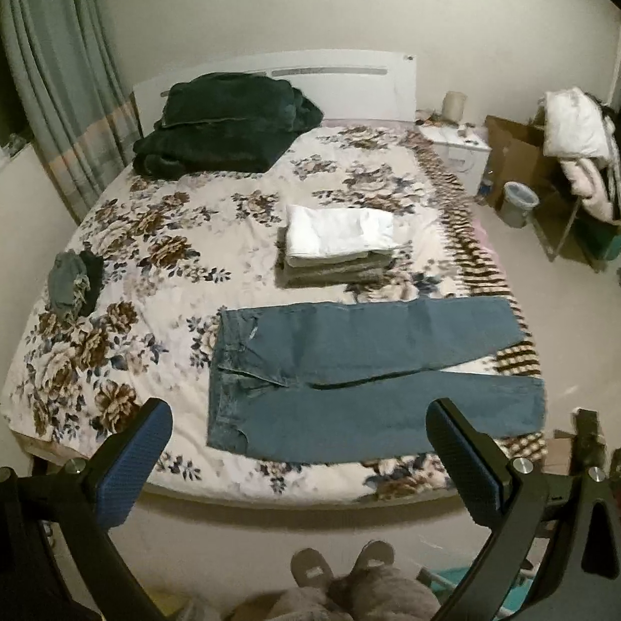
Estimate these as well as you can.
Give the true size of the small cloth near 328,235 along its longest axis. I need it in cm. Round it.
29 cm
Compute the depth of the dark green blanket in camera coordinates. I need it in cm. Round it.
120 cm
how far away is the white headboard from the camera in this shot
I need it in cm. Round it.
140 cm
